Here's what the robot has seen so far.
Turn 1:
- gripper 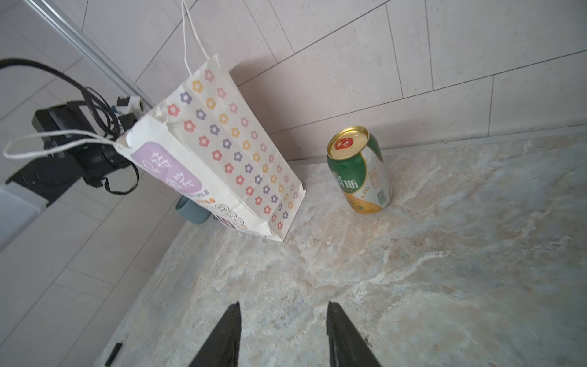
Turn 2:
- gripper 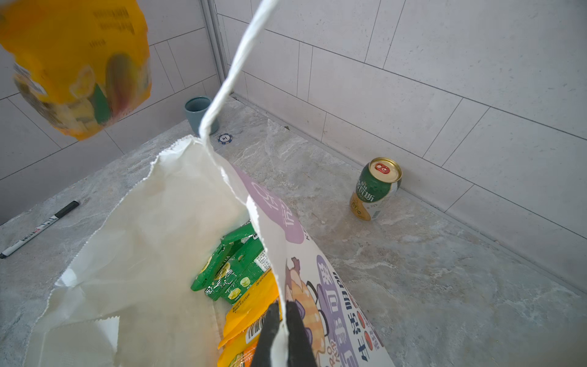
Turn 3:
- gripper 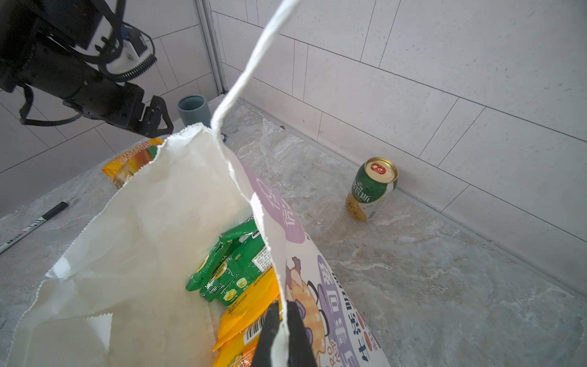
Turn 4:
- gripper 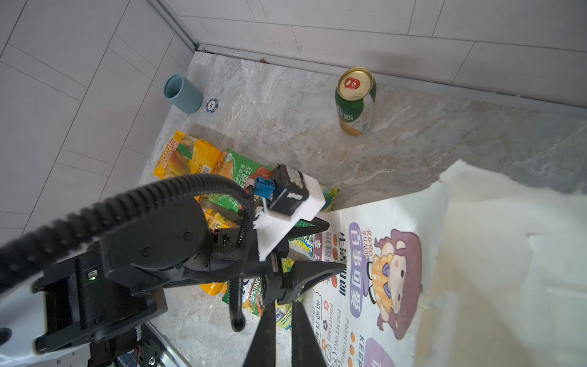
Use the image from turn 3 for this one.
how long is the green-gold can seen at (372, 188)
119 mm
